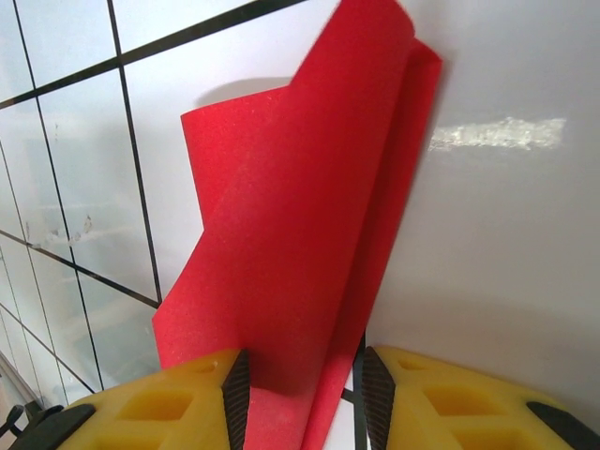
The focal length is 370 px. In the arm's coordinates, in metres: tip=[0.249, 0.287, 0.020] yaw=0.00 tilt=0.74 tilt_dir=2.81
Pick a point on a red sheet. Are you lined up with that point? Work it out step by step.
Red sheet: pixel (303, 166)
Where the gripper would land if lowered straight down: (307, 365)
Offset right in the picture ~ 0.009 m
Offset up in the picture ~ 0.051 m
Picture right, in the arm's axes = (cos(yaw), sin(yaw)) = (cos(0.00), sin(0.00)) = (1.000, 0.000)
Picture up, in the arm's axes = (-sin(yaw), cos(yaw)) = (0.000, 1.000)
Move = offset right * picture right + offset up * picture up = 0.009 * (1.000, 0.000) + 0.051 * (0.000, 1.000) = (0.009, 0.051) m
New position = tip + move = (0.249, 0.287) + (0.009, 0.051) = (0.258, 0.338) m
Distance to move = sqrt(0.009**2 + 0.051**2) = 0.052 m
Lined up (within 0.02 m)? 0.052 >= 0.02, so no
